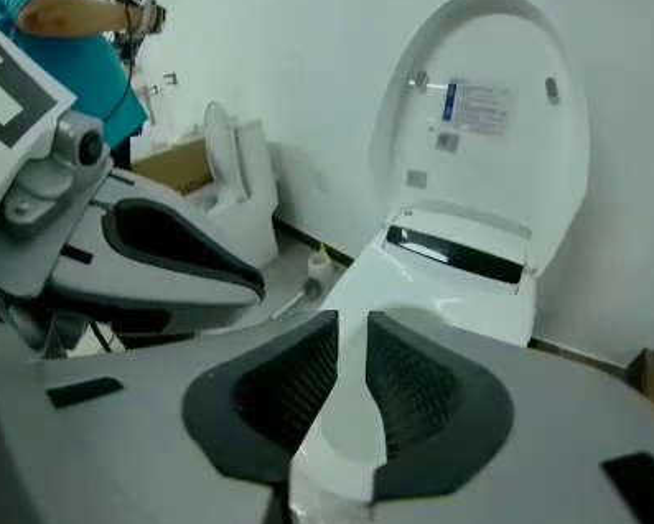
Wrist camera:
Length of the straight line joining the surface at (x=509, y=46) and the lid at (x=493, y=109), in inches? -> Around 5.2 inches, point to point.
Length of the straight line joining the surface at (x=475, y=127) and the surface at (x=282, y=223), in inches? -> Around 47.0 inches, point to point.
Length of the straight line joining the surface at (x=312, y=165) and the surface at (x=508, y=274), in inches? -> Around 32.6 inches, point to point.
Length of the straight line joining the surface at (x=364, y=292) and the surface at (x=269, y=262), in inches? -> Around 34.5 inches, point to point.
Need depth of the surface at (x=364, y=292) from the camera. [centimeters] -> I'd estimate 59.2 centimeters.
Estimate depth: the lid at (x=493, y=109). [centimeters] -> Looks like 35.9 centimeters.
